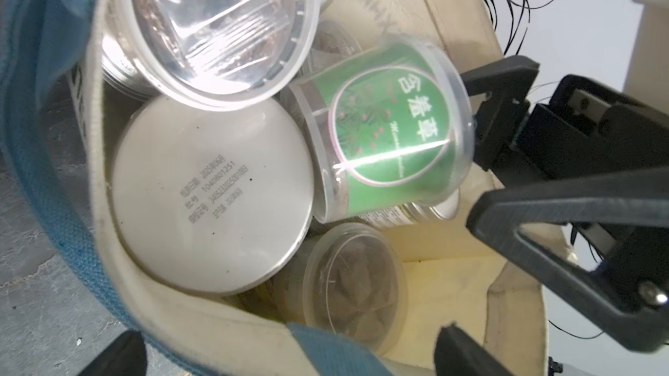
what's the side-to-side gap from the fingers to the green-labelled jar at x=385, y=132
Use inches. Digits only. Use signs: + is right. +1.7
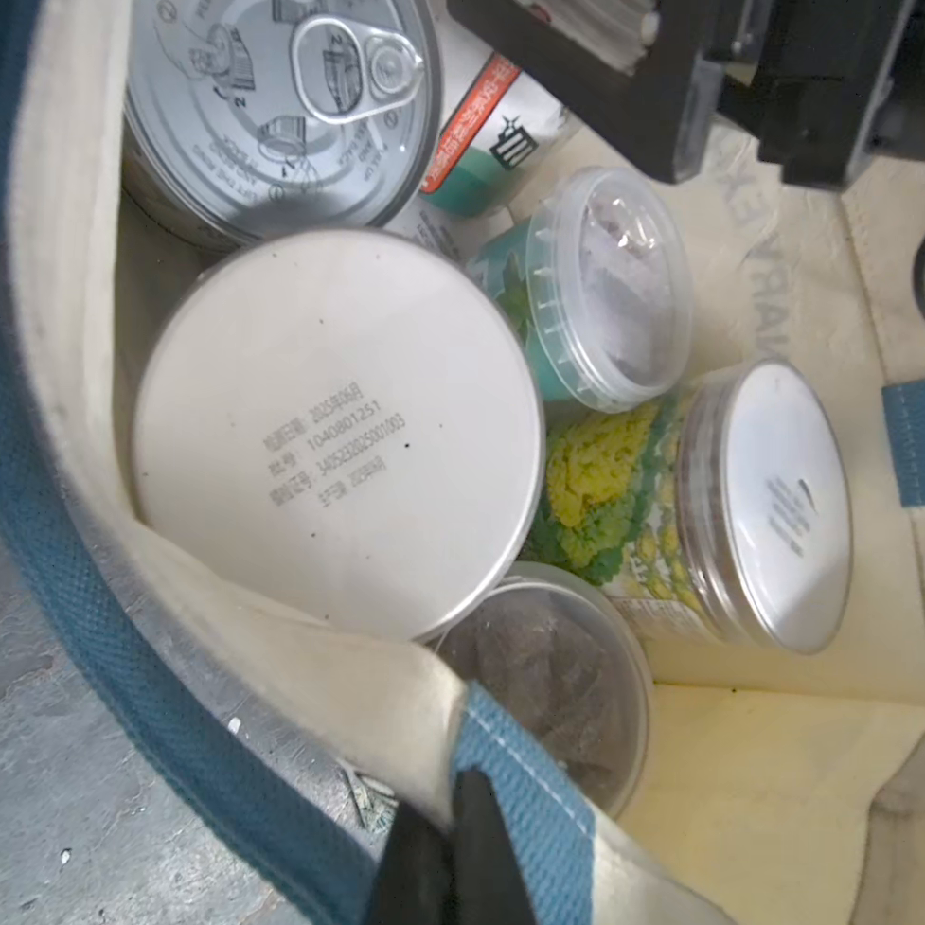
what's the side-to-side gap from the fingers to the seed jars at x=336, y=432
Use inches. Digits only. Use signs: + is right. -0.8
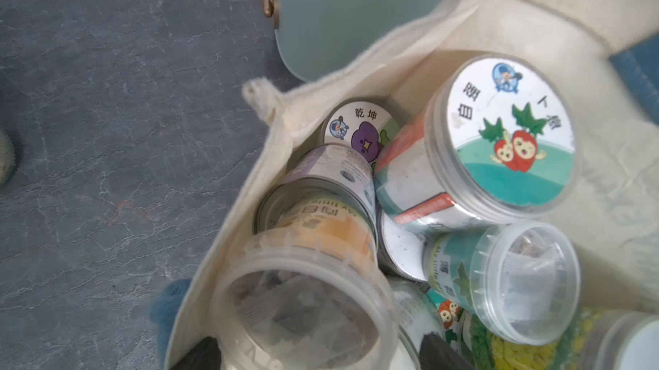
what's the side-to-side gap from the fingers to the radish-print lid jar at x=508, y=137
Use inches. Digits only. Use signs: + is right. +3.7
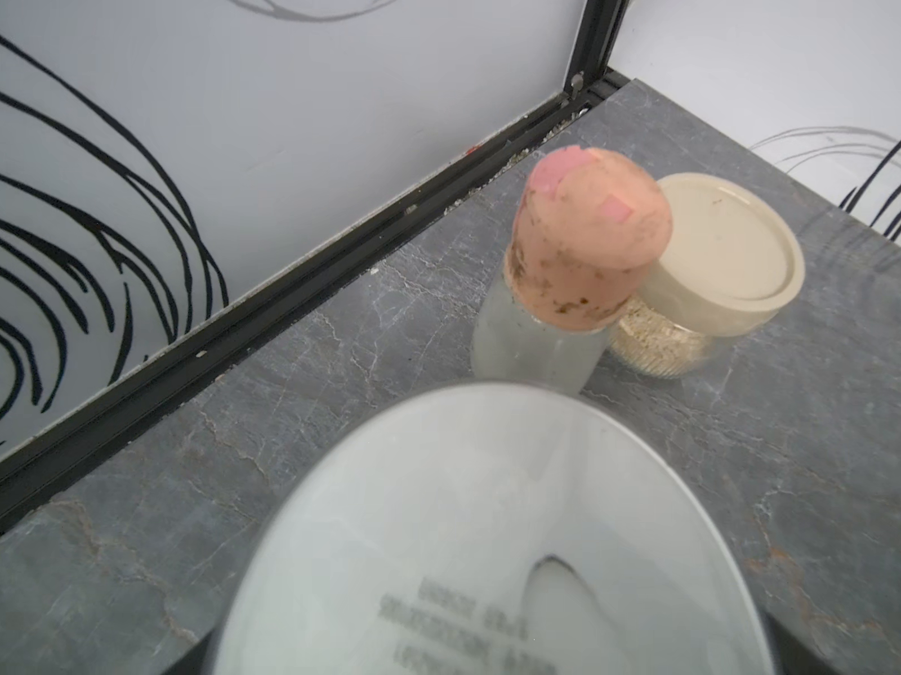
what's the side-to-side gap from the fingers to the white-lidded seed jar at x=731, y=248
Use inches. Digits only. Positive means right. +4.4
